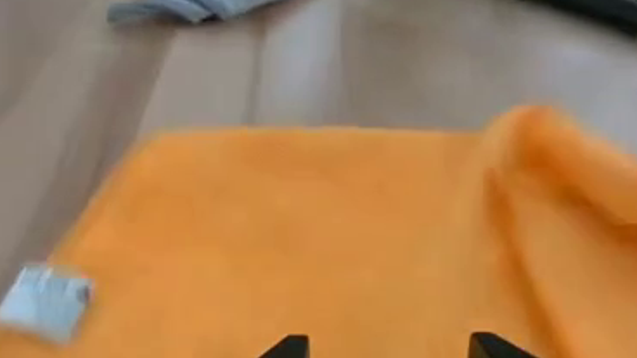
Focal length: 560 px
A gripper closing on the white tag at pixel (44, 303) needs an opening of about 2.2 cm.
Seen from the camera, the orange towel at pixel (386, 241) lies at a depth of 22.1 cm.
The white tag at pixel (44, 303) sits 16.5 cm from the camera.
